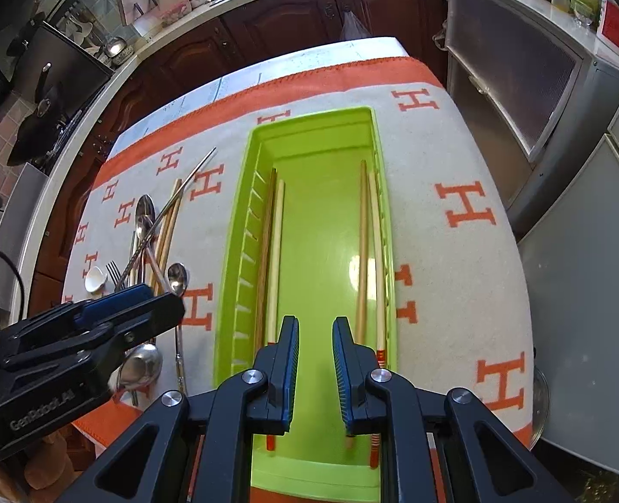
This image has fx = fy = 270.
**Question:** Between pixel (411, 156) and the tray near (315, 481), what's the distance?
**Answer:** 11.1 inches

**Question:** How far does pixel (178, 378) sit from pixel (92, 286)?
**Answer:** 9.4 inches

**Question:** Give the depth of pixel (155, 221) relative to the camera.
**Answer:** 11.3 inches

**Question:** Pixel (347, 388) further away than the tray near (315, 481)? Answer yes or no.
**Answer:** no

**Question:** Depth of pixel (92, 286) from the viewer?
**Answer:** 11.9 inches

